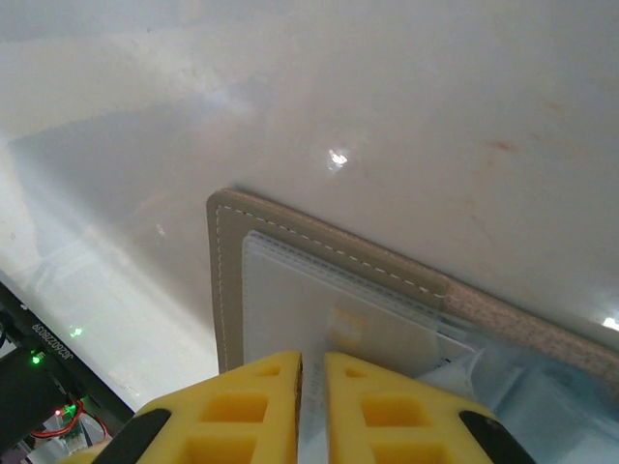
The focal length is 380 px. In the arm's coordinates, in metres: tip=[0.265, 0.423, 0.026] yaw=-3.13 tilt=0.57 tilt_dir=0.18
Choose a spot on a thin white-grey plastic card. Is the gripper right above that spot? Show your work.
Thin white-grey plastic card: pixel (329, 309)
Where the gripper would land: (328, 348)
Gap right in the image ≈ 0.000 m
Gap up in the image ≈ 0.014 m
Image right, in the arm's axes = (cos(yaw), sin(yaw)) = (cos(-3.13), sin(-3.13)) = (-1.000, -0.012)
Image up, in the arm's axes = (-sin(yaw), cos(yaw)) = (0.012, -1.000)
Move = gap right · image right + gap up · image up = 0.000 · (-1.000, -0.012) + 0.014 · (0.012, -1.000) = (0.000, -0.014) m
New position = tip + move = (0.265, 0.423) + (0.000, -0.014) = (0.265, 0.409) m
Distance to move = √(0.000² + (-0.014)²) = 0.014 m
Lined up (within 0.02 m)? 0.014 < 0.02, so yes
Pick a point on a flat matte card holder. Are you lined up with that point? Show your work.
Flat matte card holder: pixel (227, 280)
Where the gripper would land: (328, 348)
Gap right in the image ≈ -0.035 m
Gap up in the image ≈ 0.006 m
Image right, in the arm's axes = (cos(yaw), sin(yaw)) = (cos(-3.13), sin(-3.13)) = (-1.000, -0.012)
Image up, in the arm's axes = (-sin(yaw), cos(yaw)) = (0.012, -1.000)
Move = gap right · image right + gap up · image up = -0.035 · (-1.000, -0.012) + 0.006 · (0.012, -1.000) = (0.035, -0.006) m
New position = tip + move = (0.265, 0.423) + (0.035, -0.006) = (0.300, 0.417) m
Distance to move = √(0.035² + (-0.006)²) = 0.036 m
Lined up (within 0.02 m)? 0.036 ≥ 0.02, so no
